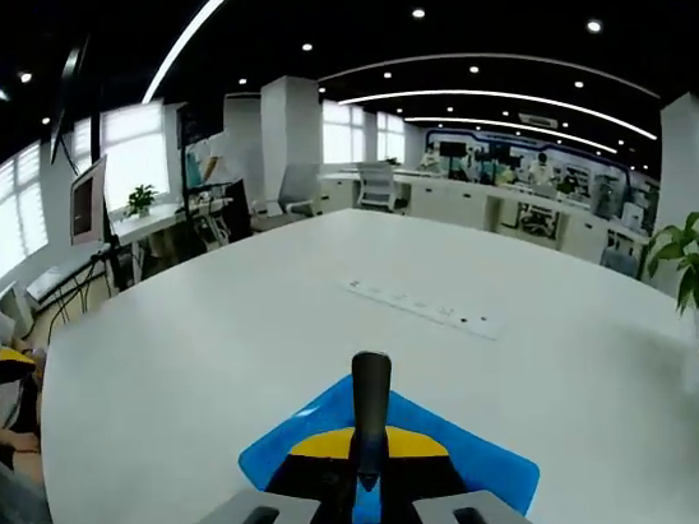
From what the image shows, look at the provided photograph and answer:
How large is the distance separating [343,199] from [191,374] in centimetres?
292.9

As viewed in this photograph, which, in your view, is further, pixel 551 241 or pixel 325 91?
pixel 325 91

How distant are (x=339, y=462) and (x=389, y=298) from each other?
36.1 cm

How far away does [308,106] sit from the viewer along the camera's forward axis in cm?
340.1

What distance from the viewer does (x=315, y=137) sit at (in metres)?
3.733

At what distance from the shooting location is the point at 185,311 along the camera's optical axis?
403 millimetres

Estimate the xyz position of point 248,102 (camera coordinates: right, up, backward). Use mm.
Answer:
(-1690, 2681, -3675)

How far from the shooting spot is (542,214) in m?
3.505

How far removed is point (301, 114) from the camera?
11.041 ft

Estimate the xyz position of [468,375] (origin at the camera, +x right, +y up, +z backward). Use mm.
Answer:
(131, -122, -256)

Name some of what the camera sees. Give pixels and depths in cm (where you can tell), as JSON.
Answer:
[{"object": "container", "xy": [491, 469], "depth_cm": 12.4}, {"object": "tweezers", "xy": [370, 399]}]

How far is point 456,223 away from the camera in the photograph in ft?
7.537

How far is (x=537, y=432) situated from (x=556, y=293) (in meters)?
0.353

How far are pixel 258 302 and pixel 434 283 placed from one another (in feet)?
1.003

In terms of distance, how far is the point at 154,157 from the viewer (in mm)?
3017

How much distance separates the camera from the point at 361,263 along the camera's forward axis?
1.837 feet

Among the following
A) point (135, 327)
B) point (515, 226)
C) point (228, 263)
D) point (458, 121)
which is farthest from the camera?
point (458, 121)

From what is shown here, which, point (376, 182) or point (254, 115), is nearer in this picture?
point (376, 182)
